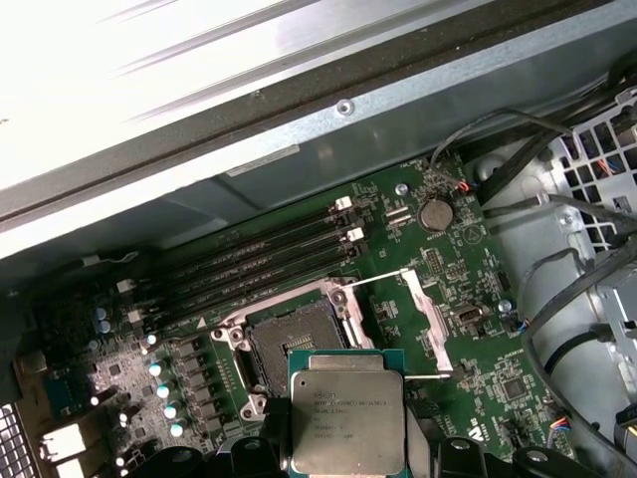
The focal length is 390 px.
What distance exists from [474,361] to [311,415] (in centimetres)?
15.5

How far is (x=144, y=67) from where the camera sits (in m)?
0.290

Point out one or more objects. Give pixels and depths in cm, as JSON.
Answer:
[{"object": "cpu cover", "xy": [426, 314], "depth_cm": 25.6}]

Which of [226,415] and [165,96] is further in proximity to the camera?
[165,96]

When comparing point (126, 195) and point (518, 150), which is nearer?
point (126, 195)

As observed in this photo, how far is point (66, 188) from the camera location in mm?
114

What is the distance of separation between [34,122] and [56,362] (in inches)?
7.01

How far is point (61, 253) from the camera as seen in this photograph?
19.1 cm

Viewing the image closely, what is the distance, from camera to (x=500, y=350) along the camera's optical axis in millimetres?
254

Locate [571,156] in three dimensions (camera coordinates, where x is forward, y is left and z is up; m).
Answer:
(0.248, -0.161, 0.056)

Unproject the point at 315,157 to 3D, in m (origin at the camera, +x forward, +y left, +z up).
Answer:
(0.173, 0.002, 0.038)

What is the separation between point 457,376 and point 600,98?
0.192m

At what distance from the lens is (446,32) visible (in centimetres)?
11.1

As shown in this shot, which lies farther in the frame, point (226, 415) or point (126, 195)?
point (226, 415)

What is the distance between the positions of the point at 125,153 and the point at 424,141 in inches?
6.57

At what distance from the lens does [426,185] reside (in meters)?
0.259

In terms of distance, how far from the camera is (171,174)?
11.3 cm

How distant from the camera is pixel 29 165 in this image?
291mm
